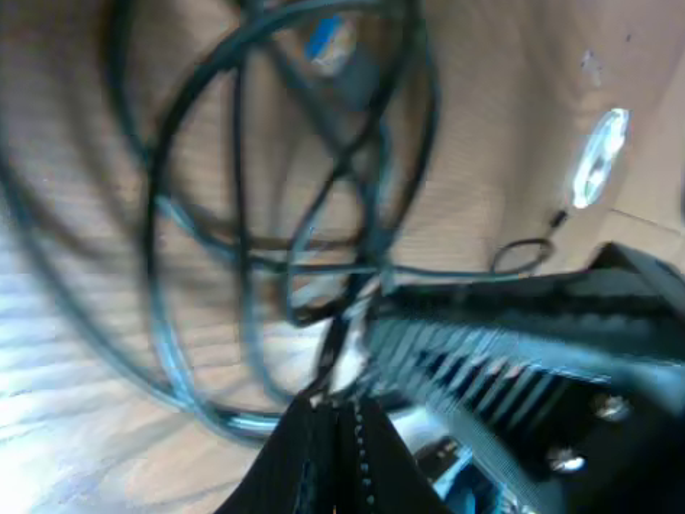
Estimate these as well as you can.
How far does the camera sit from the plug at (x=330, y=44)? It's roughly 16.5 centimeters from the lens.
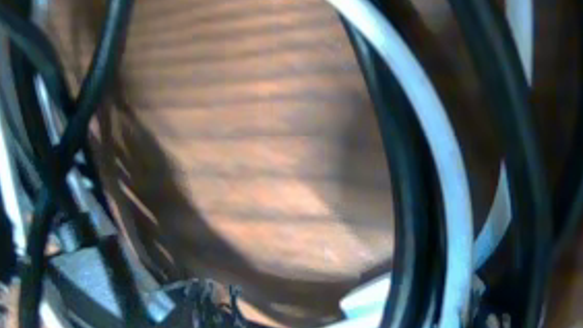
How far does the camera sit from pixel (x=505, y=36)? It's roughly 8.3 centimeters from the lens.
